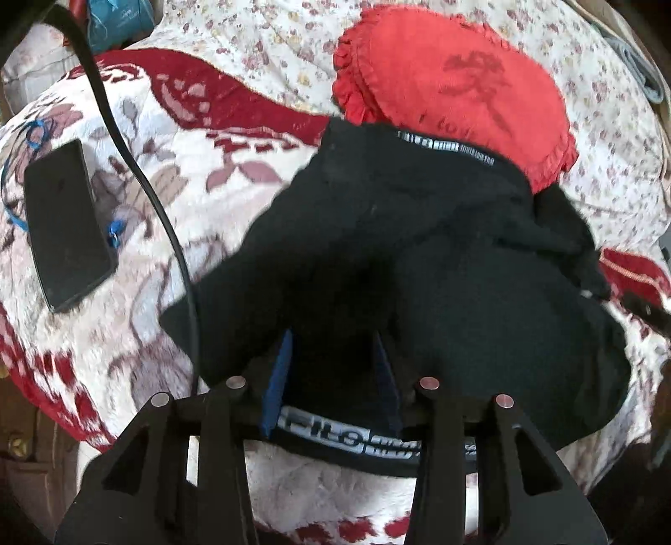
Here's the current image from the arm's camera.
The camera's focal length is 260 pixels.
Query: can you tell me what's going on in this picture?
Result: a pair of black grippers is over a dark garment spread on a floral blanket, with a red frilled cushion and a phone nearby.
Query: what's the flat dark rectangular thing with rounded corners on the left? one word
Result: phone
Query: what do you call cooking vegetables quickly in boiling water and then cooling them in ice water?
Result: blanching
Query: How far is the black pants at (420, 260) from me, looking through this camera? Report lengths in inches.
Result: Looks like 6 in.
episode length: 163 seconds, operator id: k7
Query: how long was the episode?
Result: 163 seconds
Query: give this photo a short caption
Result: black garment on a bed
